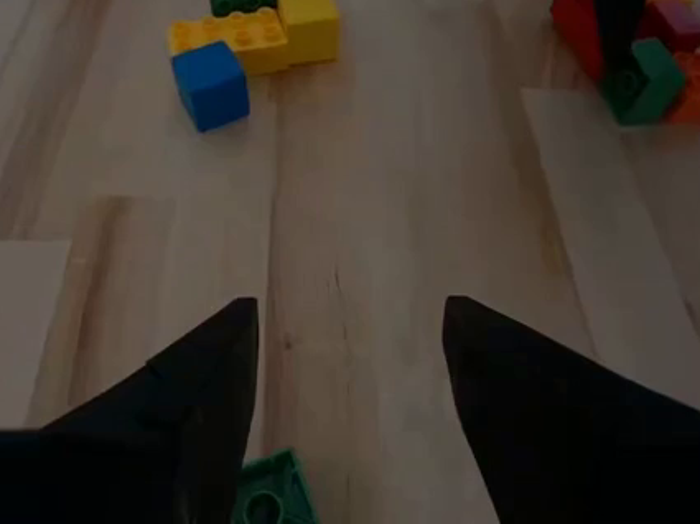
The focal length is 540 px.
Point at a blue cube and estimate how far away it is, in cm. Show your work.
Position in the image: (210, 73)
Edges: (200, 49), (225, 122)
Size in pixels = √((225 − 200)² + (122 − 49)²) = 77 px
Actual size ≈ 3.9 cm
Depth = focal length × actual size ÷ size in pixels = 540 × 3.9 ÷ 77 = 27.4 cm
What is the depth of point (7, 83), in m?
0.305
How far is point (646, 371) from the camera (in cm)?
21.8
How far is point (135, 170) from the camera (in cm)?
27.2
